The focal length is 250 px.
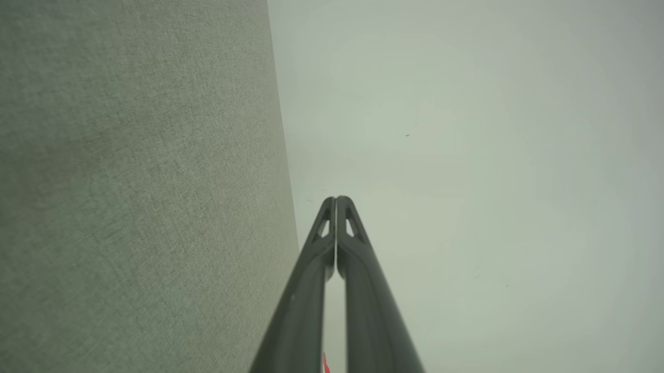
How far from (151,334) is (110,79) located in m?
0.164

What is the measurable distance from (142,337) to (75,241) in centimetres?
7.9

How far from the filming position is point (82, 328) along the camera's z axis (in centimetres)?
12.4

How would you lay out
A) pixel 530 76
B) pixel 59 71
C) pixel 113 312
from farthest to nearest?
pixel 530 76
pixel 113 312
pixel 59 71

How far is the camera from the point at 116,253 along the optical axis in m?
0.143

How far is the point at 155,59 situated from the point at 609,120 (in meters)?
0.699

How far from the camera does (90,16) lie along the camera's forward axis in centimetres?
12.4

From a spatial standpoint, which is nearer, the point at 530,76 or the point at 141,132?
the point at 141,132

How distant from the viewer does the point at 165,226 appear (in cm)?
17.3

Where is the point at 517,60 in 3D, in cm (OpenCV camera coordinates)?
(33.0, -24.6, 42.9)

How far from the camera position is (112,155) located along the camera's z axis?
14.0 cm

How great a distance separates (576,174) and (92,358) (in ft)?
2.413

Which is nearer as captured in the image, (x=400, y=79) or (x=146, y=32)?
(x=146, y=32)

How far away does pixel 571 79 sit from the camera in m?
0.428

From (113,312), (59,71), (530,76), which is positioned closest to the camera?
(59,71)

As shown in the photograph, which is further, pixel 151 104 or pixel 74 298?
pixel 151 104

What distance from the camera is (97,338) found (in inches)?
5.16

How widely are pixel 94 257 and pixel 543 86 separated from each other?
2.111 feet

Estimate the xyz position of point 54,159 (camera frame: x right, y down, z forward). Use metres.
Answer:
(-0.132, -0.018, 0.112)

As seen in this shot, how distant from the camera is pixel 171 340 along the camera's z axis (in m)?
0.180

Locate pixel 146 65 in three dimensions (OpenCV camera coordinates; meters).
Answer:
(-0.119, -0.085, 0.154)

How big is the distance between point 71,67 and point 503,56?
56.7 centimetres

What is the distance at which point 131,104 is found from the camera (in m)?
0.148
